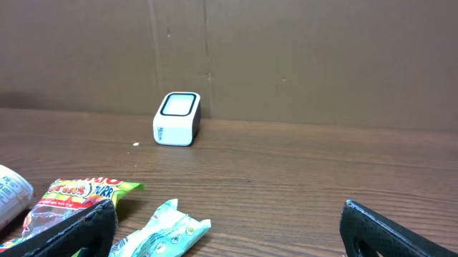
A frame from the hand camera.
1. Checking: how far is the teal packet from my camera right now?
(A) 0.257 metres
(B) 0.463 metres
(C) 0.836 metres
(D) 1.510 metres
A
2. After a 0.3 metres push forward along its pointing axis, is the end effector still shy of the scanner?
(A) No
(B) Yes
B
3. The gummy bag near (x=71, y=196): how far in front of the fingers, along the direction the hand points?
(A) 0.169 metres
(B) 0.086 metres
A
4. How much do the fingers need to go left or right to get in line with the teal packet?
(A) right by 0.074 metres
(B) left by 0.074 metres
B
